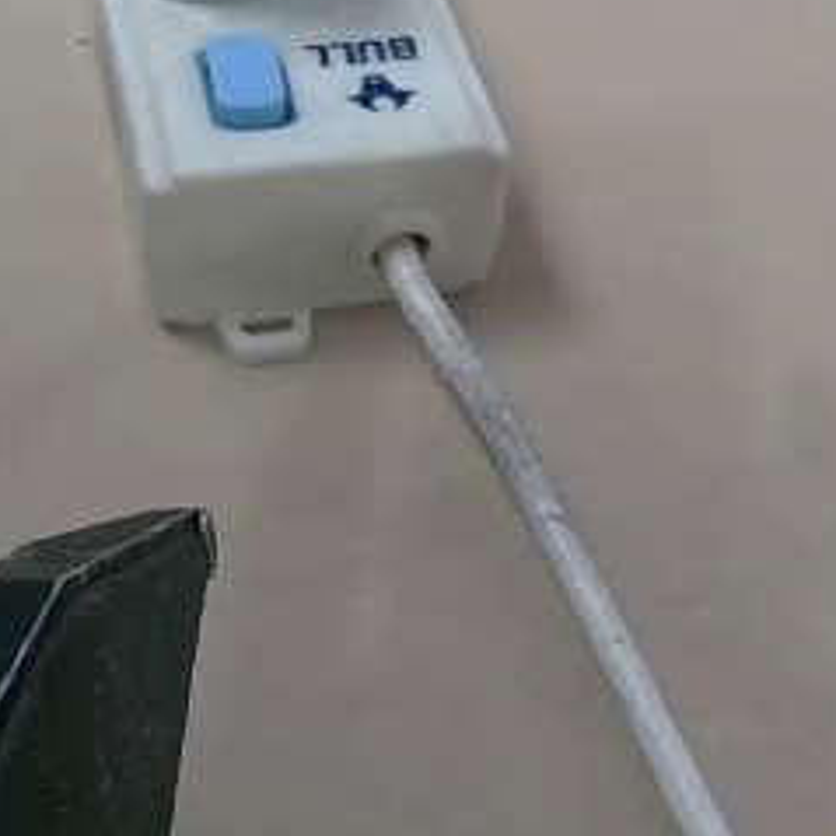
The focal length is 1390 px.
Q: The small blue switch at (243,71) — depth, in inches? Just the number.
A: 8.4
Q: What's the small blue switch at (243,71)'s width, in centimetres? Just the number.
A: 1.3
